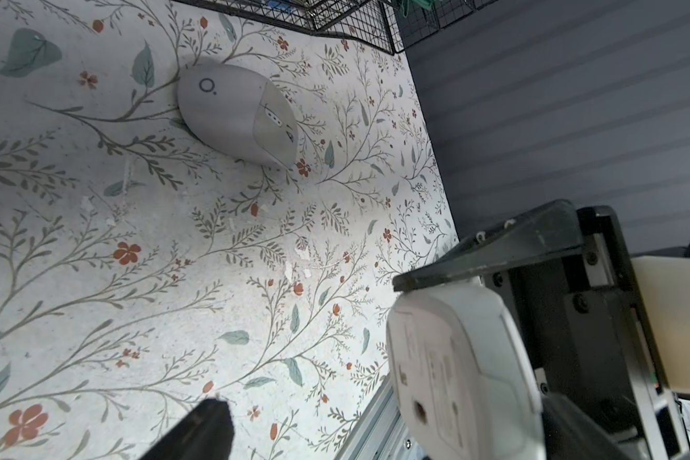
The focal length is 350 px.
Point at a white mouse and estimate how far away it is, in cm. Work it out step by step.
Pixel: (237, 110)
Opposite edges: (177, 101), (297, 125)
Apparent size = sqrt((297 - 177)^2 + (125 - 101)^2) = 122 px
Physical size ≈ 9.5 cm
Depth = focal length * physical size / apparent size = 350 * 9.5 / 122 = 27.3 cm
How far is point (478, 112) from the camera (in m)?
0.69
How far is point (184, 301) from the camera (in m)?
0.24
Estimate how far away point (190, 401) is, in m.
0.23
